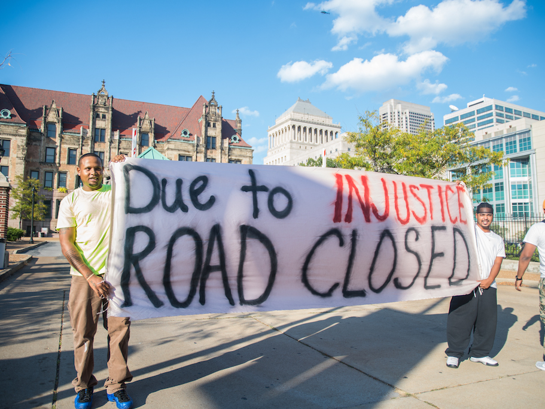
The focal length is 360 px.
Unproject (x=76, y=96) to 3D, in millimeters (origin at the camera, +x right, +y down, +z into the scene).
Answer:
(-26595, -14594, 48409)

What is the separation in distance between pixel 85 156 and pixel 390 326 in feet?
16.5

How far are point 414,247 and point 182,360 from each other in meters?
2.98

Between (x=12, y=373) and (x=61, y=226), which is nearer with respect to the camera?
(x=61, y=226)

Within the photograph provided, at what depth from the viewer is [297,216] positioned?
11.9 feet

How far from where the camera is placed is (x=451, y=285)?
13.7 ft

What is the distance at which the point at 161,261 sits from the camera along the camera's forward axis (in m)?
3.08

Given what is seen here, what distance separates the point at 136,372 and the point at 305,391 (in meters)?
1.74

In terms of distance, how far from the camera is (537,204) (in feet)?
194

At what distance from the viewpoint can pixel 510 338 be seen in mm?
5175

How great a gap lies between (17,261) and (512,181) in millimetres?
71145

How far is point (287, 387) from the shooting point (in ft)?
11.3

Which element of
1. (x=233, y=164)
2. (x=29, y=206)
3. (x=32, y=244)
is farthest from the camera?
(x=29, y=206)

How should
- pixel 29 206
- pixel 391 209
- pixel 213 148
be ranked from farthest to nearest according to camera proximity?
pixel 213 148
pixel 29 206
pixel 391 209

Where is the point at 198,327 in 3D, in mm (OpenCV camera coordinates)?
(-1136, 1886, 5464)

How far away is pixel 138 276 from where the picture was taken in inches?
118

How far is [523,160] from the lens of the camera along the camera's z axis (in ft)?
205

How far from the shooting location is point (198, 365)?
3.93m

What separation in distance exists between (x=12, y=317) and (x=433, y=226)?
20.5ft

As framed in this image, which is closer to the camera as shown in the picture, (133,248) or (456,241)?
(133,248)

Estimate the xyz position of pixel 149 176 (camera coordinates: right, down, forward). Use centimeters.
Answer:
(-110, -25, 318)

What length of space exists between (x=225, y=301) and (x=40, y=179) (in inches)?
1895

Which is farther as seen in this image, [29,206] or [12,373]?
[29,206]
